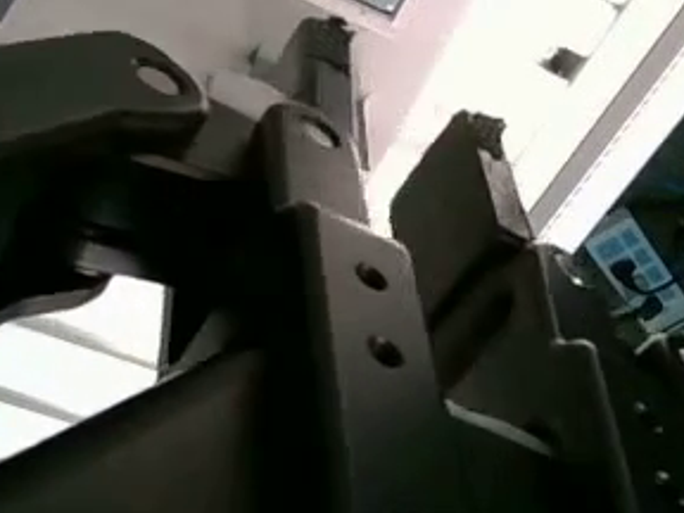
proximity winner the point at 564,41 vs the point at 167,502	The point at 167,502
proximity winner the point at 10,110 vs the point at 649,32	The point at 10,110
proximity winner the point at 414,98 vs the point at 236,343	The point at 236,343
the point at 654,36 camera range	26.8 cm
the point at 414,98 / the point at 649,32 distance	6.8 cm
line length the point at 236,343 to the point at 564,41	19.4 cm
